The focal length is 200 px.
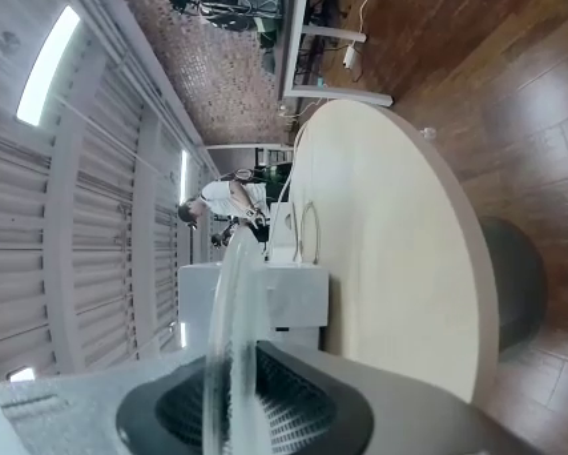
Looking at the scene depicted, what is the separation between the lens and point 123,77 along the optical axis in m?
2.092

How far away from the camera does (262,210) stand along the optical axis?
167.3 centimetres

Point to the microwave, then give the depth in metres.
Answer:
[282,296], 0.284 metres

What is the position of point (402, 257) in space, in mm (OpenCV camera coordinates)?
(104, 24, 166)

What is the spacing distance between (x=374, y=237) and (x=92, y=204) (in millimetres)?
2865

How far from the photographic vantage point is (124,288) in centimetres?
230.6

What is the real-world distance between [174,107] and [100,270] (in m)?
3.224

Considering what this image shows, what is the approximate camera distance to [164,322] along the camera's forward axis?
338.5cm

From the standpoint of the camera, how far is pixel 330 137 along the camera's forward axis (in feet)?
1.117

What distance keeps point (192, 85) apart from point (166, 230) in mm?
2910

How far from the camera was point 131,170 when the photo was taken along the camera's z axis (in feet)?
8.481

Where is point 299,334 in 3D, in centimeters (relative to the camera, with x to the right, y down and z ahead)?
(3.0, 17.2, 30.0)

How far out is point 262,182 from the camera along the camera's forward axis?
1731 mm

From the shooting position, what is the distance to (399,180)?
172 millimetres

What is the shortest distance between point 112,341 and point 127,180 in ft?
7.895

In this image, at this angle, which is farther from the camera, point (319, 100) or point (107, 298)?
point (319, 100)

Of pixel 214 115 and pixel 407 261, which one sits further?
pixel 214 115

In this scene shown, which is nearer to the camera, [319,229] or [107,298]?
[319,229]

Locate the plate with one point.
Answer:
[229, 335]
